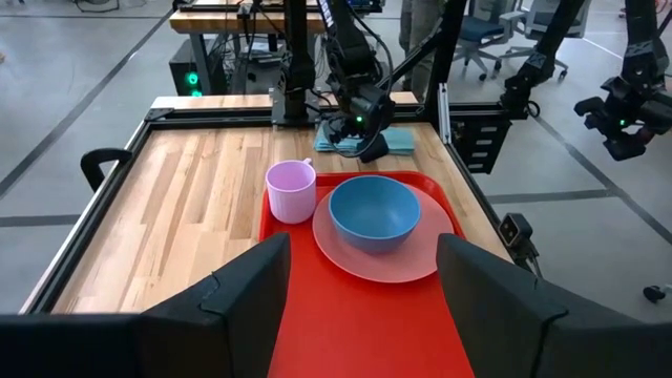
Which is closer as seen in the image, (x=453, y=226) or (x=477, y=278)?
(x=477, y=278)

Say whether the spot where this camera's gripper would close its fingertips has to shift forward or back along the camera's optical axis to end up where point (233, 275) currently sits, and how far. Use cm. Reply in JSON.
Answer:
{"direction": "back", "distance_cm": 3.5}

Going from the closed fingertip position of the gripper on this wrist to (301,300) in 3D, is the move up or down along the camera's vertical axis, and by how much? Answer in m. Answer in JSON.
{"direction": "down", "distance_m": 0.143}

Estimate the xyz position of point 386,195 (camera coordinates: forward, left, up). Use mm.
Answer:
(618, -88, -7)

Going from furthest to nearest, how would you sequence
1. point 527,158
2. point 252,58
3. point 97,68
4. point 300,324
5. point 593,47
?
point 593,47, point 97,68, point 252,58, point 527,158, point 300,324

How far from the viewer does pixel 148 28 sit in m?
3.58

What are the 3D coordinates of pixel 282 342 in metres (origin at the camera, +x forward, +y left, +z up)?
(0.457, 0.074, -0.204)

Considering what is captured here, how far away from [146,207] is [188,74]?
5.389ft

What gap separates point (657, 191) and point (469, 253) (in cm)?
267.8

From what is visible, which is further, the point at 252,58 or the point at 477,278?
the point at 252,58

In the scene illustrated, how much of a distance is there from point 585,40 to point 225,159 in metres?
5.02

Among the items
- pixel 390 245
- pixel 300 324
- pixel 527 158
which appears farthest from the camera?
pixel 527 158

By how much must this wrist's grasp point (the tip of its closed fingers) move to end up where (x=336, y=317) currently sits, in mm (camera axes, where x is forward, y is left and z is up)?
(376, 12, -161)

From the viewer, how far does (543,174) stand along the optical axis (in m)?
2.09

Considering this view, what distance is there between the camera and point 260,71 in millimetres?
2511

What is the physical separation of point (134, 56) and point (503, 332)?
3.74 meters

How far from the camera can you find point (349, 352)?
1.479 ft

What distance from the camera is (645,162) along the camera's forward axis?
2.23m

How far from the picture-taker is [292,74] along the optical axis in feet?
2.55

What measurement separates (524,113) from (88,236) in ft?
3.46

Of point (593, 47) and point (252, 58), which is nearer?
point (252, 58)

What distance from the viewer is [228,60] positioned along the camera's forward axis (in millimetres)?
2393

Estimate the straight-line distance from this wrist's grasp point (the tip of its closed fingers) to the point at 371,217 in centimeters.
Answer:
50.9

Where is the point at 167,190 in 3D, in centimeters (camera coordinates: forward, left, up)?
(67.9, 34.2, 0.2)

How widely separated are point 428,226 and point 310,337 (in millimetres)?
282

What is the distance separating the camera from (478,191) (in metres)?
0.71

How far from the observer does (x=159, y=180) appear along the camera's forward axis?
0.70m
